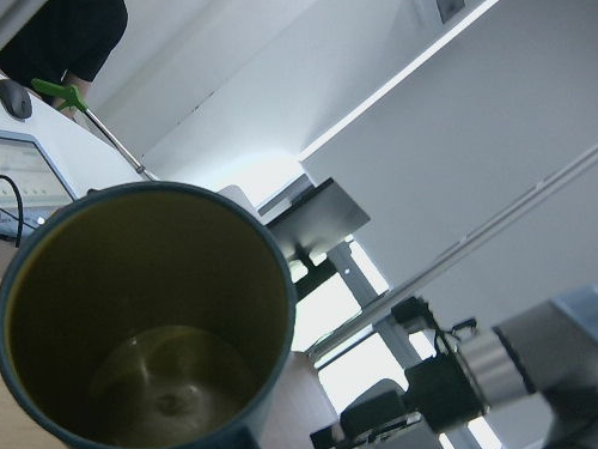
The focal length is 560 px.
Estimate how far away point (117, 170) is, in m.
1.489
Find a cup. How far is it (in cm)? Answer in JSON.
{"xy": [144, 309], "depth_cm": 19.7}
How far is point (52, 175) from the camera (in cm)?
106.8
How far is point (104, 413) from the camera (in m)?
0.192
